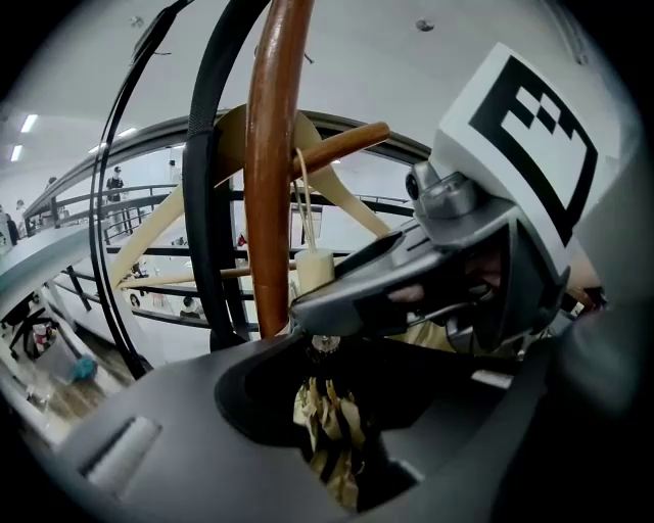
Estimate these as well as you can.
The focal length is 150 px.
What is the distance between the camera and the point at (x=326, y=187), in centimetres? 14.7
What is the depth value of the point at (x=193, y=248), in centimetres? 10.1
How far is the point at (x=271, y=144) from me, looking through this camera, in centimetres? 8.6
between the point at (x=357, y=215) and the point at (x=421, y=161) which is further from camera point at (x=421, y=161)
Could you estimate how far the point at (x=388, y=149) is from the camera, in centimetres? 38.2
